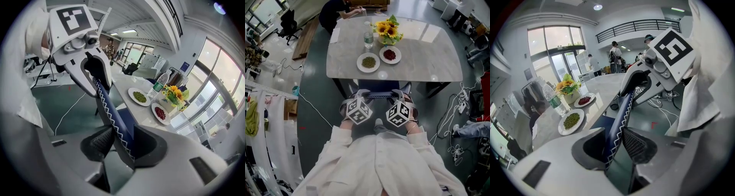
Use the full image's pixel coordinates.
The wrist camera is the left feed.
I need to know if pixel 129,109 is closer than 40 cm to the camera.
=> Yes
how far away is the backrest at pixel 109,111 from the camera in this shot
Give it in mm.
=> 95 mm
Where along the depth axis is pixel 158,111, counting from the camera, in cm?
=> 28.6 cm
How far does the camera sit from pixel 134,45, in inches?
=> 160.2 in
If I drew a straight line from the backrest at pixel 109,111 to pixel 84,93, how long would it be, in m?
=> 1.259 m
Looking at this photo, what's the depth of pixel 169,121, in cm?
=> 26.6 cm
